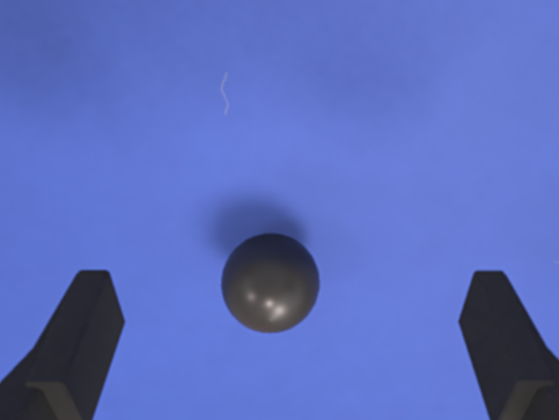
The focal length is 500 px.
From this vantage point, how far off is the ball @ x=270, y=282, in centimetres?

Its depth is about 18.3 centimetres.

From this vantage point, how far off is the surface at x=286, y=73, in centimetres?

Its depth is about 16.7 centimetres.

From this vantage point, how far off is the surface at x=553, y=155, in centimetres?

Its depth is about 18.4 centimetres.

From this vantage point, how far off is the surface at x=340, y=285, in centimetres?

Its depth is about 23.2 centimetres.

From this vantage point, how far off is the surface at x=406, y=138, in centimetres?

Its depth is about 18.2 centimetres.

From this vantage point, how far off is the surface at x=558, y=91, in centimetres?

Its depth is about 16.8 centimetres.

